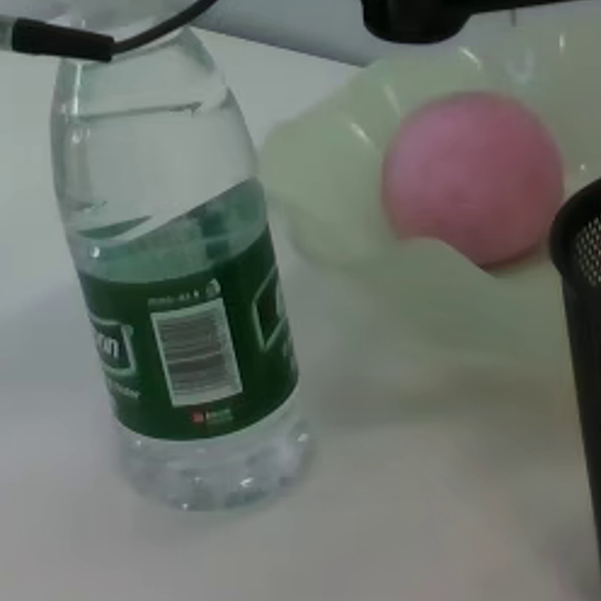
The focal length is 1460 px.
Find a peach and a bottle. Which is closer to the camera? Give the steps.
Peach: at (476, 180), depth ≈ 51.5 cm
Bottle: at (175, 289), depth ≈ 41.5 cm
Compare the depths: 41.5 < 51.5
Answer: bottle
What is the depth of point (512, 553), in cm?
40.0
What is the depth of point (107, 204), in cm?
41.4
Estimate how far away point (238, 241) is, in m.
0.42
